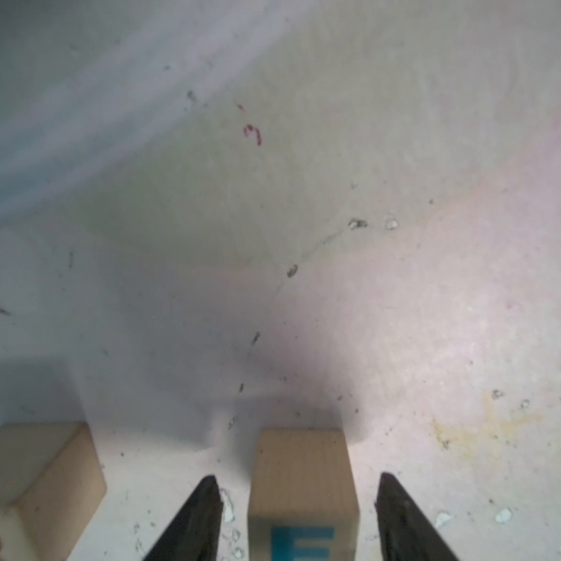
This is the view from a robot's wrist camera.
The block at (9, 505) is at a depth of 81 mm.
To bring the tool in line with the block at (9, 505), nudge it left.
